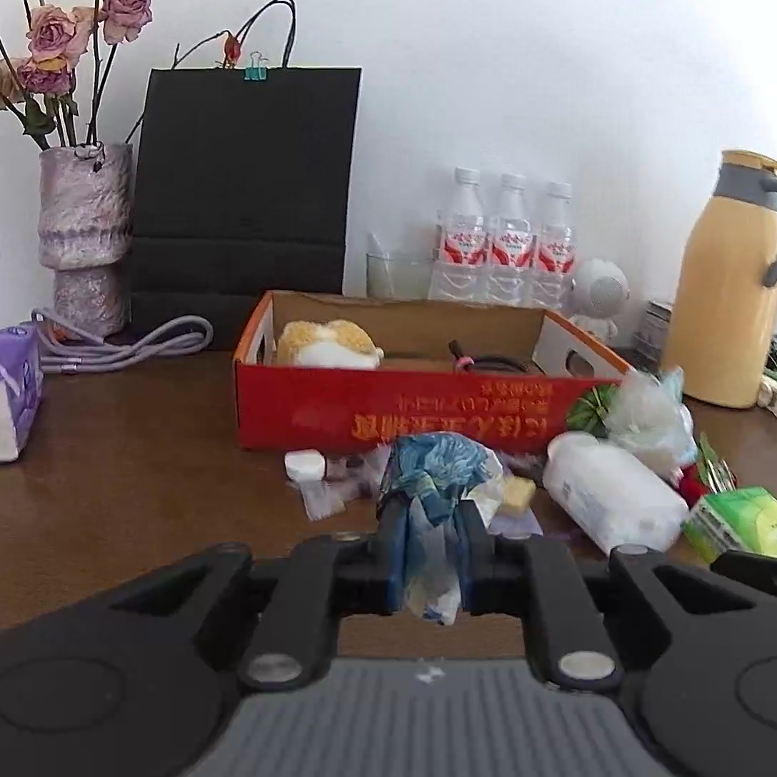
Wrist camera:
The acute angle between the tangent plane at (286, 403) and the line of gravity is 3 degrees.
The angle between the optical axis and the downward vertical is 67 degrees.
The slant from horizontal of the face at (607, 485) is 13 degrees.
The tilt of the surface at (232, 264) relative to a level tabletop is 87 degrees.
